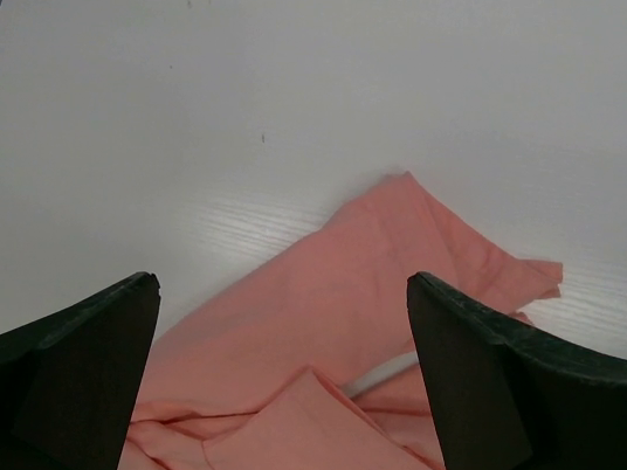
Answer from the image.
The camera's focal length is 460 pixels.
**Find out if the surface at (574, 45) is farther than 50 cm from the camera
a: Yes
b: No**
b

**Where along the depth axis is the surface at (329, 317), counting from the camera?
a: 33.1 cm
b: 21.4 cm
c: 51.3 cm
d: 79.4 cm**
a

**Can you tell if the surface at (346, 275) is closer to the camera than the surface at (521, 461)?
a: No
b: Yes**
a

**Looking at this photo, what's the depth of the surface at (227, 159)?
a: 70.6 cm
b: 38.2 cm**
b

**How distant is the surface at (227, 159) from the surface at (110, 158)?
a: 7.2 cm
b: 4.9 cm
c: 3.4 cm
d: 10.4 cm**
d

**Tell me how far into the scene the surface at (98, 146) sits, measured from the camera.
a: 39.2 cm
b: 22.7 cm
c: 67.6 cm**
a

